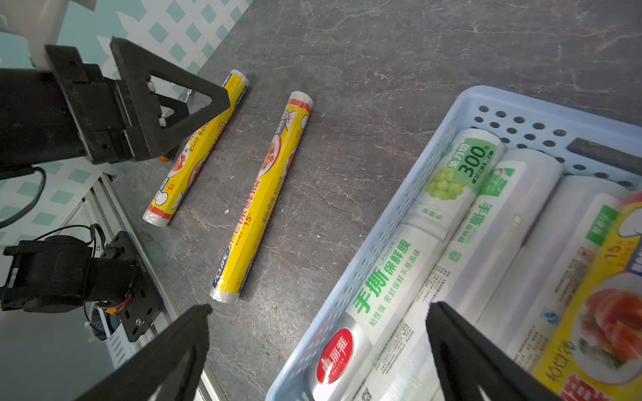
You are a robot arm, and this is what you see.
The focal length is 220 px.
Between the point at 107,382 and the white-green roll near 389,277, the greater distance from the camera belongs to the white-green roll near 389,277.
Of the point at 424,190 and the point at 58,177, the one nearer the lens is the point at 424,190.
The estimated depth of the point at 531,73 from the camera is 282 millimetres.
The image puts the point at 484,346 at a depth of 68 millimetres.
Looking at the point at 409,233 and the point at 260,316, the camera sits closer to the point at 409,233.
